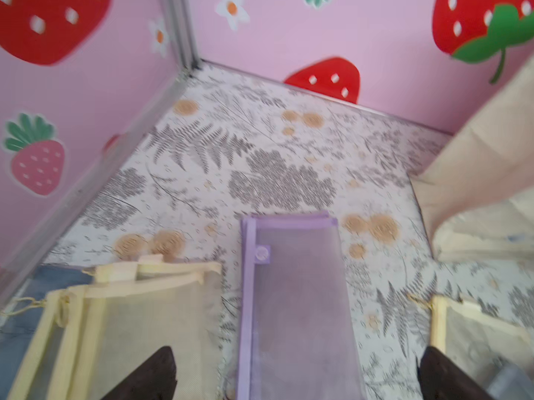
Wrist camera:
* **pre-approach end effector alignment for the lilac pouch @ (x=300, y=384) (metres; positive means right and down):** [+0.00, +0.16]
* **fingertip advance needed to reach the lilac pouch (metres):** 0.08
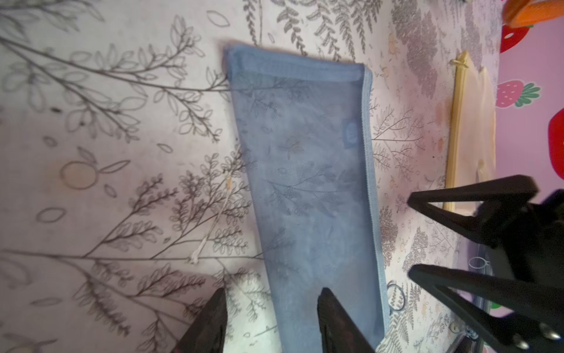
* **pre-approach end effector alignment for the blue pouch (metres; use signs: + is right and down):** [+0.02, -0.08]
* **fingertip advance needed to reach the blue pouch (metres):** 0.07
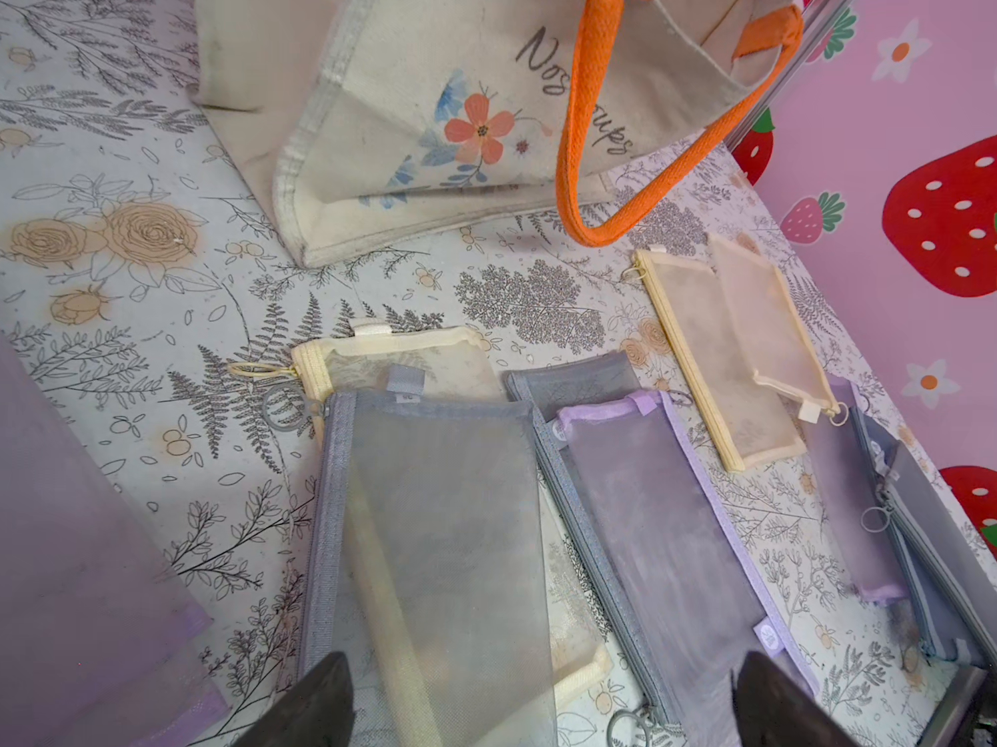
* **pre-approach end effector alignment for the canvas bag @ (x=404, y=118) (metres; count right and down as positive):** [-0.08, -0.11]
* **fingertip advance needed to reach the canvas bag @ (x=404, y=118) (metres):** 0.22
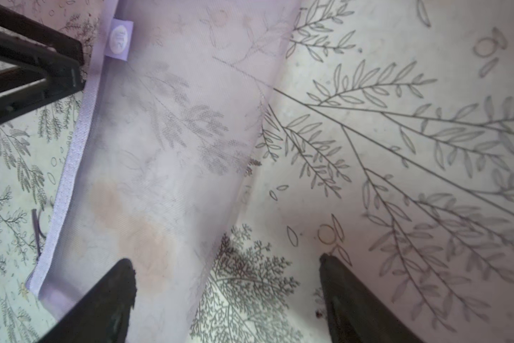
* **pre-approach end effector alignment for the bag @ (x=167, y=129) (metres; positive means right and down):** [-0.03, -0.03]
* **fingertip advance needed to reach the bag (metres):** 0.06
